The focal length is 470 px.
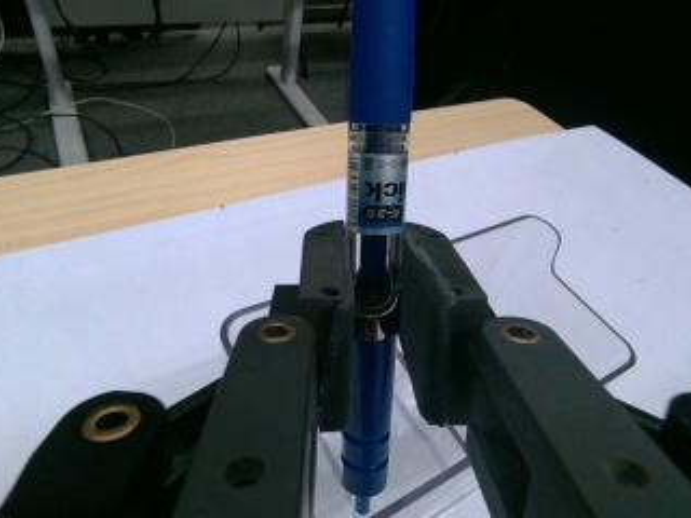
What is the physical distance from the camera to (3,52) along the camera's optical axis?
1.589 metres

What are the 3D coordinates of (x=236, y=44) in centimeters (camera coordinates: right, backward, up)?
(-44.6, -190.4, 87.9)

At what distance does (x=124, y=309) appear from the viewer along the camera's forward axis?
239 millimetres

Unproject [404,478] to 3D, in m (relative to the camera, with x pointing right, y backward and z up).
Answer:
(0.025, -0.199, -0.093)

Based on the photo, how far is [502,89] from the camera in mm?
1067

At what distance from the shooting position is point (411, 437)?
0.211 meters

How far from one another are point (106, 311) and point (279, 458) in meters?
0.216

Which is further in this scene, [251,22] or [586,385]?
[251,22]

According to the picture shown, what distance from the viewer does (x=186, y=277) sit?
260 millimetres

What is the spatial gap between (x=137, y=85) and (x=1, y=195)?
1.467 metres

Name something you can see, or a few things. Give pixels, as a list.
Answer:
- upright blue pen (378,130)

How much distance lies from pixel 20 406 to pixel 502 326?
211 millimetres

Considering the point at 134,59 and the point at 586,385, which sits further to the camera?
the point at 134,59

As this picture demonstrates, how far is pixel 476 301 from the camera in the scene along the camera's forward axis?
3.20 inches

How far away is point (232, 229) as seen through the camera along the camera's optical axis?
0.289m

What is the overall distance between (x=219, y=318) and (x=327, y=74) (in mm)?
1762

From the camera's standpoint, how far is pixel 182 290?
25.3 centimetres

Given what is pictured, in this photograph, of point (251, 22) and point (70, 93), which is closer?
point (70, 93)
